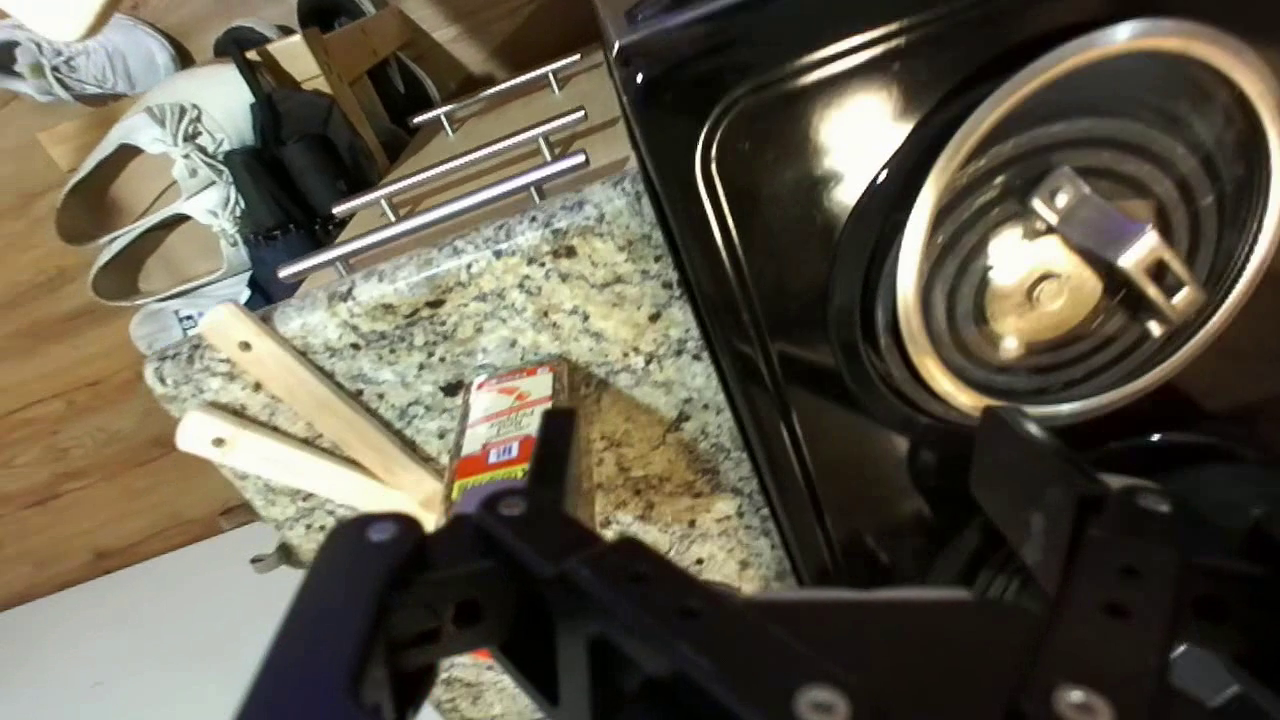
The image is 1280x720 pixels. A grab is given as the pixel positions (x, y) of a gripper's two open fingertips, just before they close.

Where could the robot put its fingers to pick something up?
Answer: [[1084, 294], [1166, 224]]

